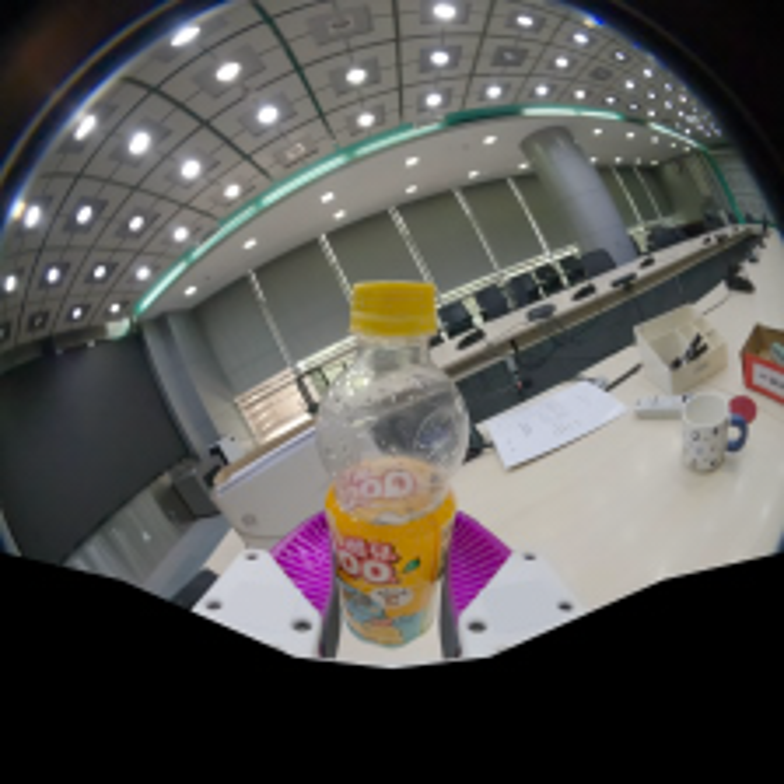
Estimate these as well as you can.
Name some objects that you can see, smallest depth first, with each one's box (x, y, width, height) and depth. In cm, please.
1. white paper: [486, 382, 140, 87], 60.5 cm
2. black office chair: [581, 248, 35, 32], 271.7 cm
3. black office chair: [476, 284, 35, 38], 472.3 cm
4. black office chair: [508, 273, 34, 35], 486.6 cm
5. black office chair: [438, 301, 34, 39], 490.9 cm
6. black office chair: [532, 266, 32, 32], 500.0 cm

